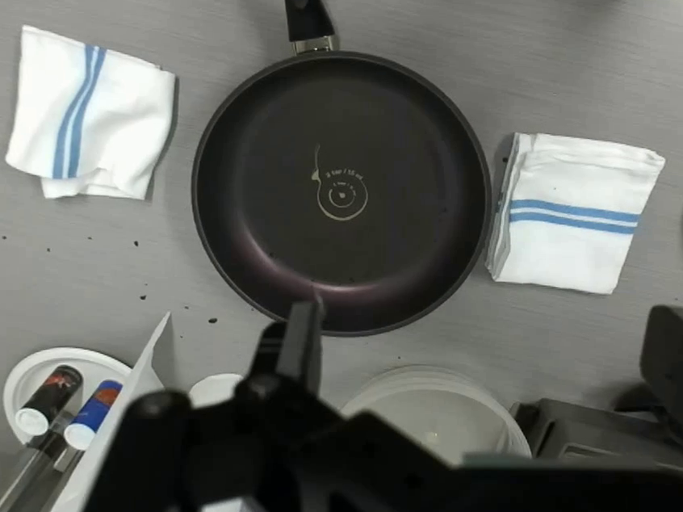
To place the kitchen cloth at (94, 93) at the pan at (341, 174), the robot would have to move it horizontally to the right in the image.
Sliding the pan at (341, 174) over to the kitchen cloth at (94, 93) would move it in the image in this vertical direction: up.
